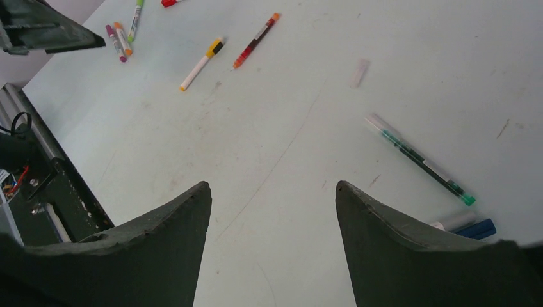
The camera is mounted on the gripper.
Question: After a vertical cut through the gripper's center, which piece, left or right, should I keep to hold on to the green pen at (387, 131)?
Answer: right

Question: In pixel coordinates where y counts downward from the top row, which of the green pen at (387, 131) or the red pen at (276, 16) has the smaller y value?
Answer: the red pen

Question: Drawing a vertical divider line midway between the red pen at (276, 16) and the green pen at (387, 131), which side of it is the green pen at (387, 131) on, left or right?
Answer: right

